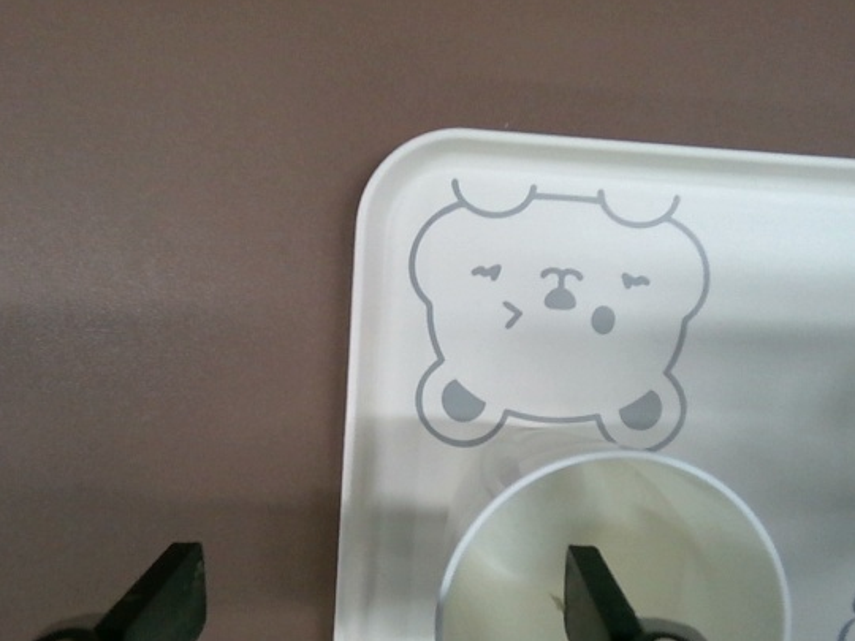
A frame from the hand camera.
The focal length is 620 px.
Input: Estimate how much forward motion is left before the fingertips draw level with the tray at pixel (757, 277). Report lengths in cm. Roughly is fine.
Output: 6
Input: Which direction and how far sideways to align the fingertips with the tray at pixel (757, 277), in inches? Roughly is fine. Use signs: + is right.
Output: 5
